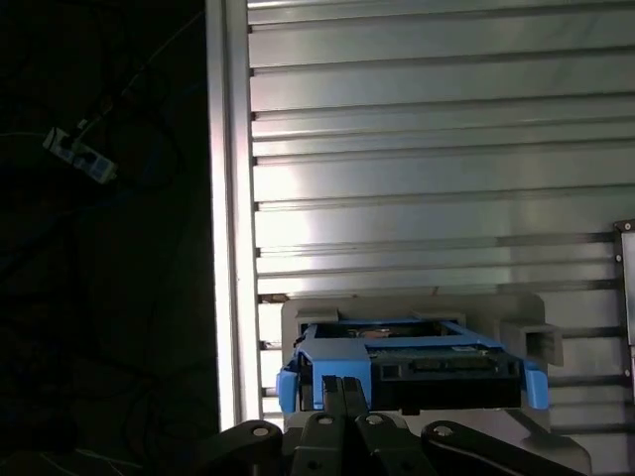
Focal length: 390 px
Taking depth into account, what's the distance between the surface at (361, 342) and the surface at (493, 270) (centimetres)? approx 17.4 cm
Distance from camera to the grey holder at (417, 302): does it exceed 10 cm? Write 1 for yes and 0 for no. 1
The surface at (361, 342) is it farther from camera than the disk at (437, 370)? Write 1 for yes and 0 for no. 1
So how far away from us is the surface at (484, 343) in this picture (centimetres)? It's about 20.2 cm away.
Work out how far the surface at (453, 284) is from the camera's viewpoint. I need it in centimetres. It's 33.1 cm away.
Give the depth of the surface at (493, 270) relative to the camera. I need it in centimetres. I'd estimate 33.0 cm.
